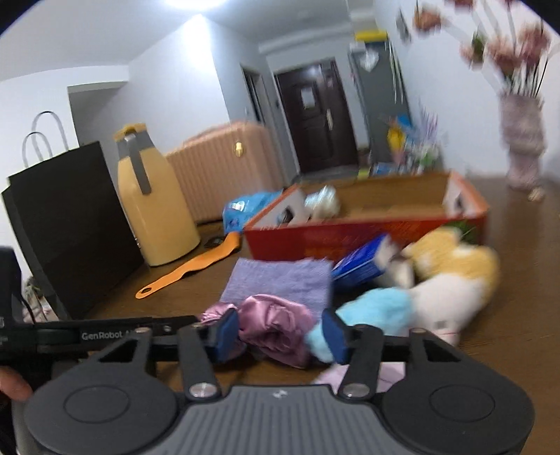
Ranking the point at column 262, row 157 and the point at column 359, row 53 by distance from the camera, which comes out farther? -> the point at column 359, row 53
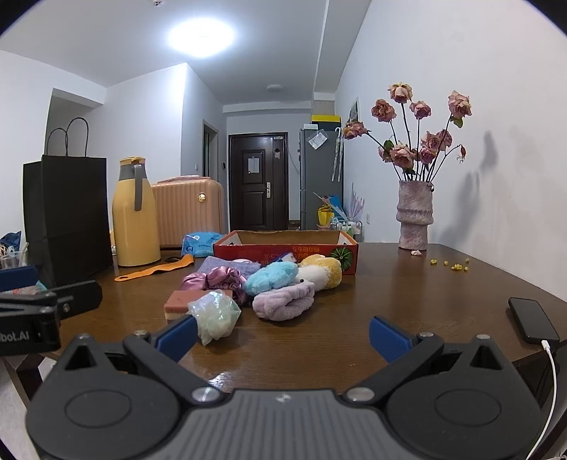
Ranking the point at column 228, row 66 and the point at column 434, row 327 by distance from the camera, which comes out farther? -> the point at column 228, row 66
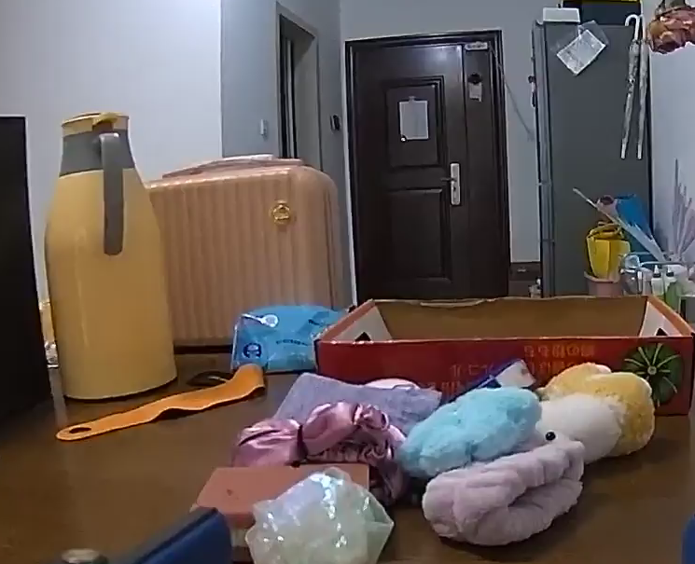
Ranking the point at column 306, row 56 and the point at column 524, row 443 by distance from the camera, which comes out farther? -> the point at column 306, row 56
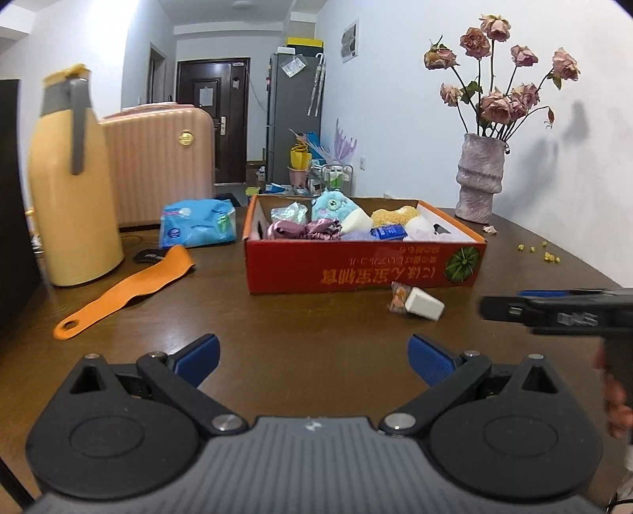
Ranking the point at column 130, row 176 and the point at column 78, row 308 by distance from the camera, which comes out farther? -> the point at column 130, row 176
